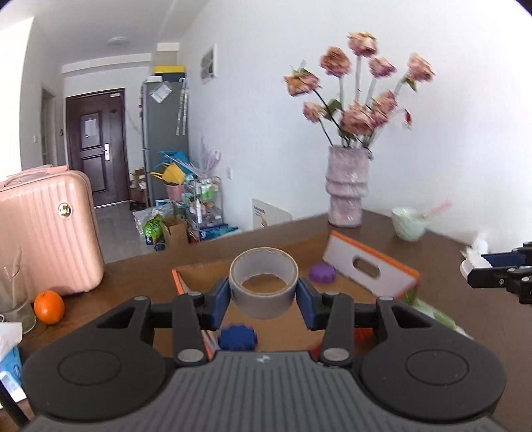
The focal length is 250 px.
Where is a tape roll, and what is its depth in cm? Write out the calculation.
Position in the image: (255, 261)
Opposite edges: (254, 318), (269, 247)
Apparent span = sqrt((269 - 254)^2 + (318 - 247)^2) = 73 px
Physical span ≈ 4.6 cm
Depth = focal length * physical span / apparent span = 250 * 4.6 / 73 = 15.8 cm
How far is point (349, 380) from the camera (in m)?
0.048
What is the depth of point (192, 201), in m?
2.149
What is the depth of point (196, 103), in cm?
241.4
